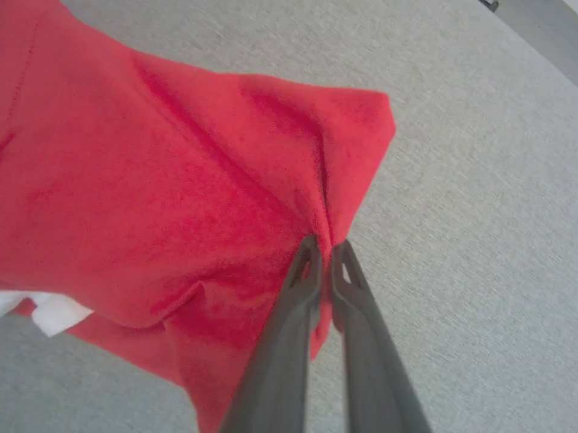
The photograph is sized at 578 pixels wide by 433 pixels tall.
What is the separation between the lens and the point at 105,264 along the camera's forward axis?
14.1 cm

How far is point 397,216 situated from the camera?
0.609ft

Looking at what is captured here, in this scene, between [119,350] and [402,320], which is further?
[402,320]

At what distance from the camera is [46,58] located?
148mm

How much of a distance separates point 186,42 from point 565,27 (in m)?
1.014

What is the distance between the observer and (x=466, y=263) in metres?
0.190

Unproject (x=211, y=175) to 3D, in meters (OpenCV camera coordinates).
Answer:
(-0.037, -0.020, 0.146)

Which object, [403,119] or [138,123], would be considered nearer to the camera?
[138,123]

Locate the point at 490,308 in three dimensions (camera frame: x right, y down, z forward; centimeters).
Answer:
(13.7, 6.3, 19.0)

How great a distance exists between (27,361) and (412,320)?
21.2cm

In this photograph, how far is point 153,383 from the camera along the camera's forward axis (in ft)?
0.530

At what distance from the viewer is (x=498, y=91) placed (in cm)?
22.1

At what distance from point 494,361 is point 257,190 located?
0.634 ft

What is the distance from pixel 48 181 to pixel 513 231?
28.3cm

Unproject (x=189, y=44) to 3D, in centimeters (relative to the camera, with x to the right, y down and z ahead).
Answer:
(-5.9, -10.2, 17.8)

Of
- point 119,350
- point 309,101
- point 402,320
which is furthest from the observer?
point 402,320

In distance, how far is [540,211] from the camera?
0.684ft

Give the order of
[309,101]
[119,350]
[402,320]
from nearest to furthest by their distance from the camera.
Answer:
1. [309,101]
2. [119,350]
3. [402,320]

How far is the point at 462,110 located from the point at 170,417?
272mm

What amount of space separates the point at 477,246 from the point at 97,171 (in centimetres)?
22.9

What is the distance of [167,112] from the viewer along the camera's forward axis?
0.482 ft

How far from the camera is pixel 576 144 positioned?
9.05 inches

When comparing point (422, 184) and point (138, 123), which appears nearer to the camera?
point (138, 123)
